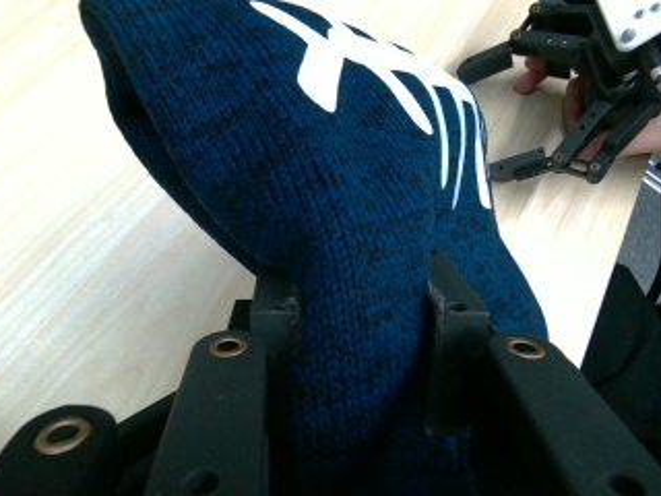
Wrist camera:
the point at (176,71) ↔ the blue knit seen at (358,187) distance = 43 mm.
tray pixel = Not in this picture.
